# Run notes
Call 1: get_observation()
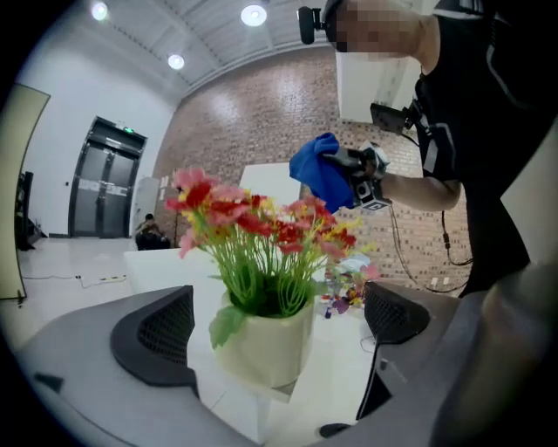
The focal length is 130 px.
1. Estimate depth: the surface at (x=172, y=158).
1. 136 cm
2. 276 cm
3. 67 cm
2
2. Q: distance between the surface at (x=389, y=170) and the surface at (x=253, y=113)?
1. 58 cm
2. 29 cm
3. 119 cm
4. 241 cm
4
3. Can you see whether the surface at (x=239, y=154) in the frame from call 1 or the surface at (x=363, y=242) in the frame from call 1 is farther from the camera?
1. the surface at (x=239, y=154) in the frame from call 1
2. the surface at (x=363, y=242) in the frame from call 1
1
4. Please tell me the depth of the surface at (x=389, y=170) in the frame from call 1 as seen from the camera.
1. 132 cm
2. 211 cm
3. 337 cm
1
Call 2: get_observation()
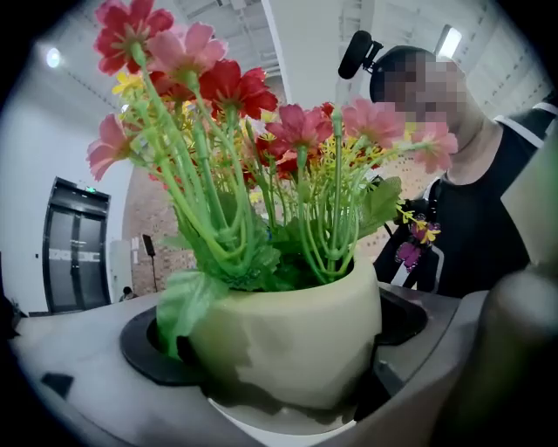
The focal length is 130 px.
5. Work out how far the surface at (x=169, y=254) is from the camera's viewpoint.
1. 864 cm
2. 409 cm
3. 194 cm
3
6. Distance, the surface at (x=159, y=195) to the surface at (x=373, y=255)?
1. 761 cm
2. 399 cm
2
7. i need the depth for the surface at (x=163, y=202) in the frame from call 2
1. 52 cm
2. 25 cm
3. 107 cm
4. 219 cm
4
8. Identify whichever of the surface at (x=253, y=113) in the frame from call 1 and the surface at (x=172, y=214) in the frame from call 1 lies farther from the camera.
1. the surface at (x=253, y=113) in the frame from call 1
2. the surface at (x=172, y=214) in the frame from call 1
2
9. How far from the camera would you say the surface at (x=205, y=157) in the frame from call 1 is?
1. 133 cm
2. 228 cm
2
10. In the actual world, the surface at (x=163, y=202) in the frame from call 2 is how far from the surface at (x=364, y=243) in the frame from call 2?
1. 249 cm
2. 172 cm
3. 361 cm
3
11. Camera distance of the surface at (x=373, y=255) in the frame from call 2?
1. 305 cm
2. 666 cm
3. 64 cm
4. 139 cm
4
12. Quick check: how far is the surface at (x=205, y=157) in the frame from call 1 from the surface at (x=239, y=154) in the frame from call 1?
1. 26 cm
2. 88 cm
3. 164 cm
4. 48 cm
2
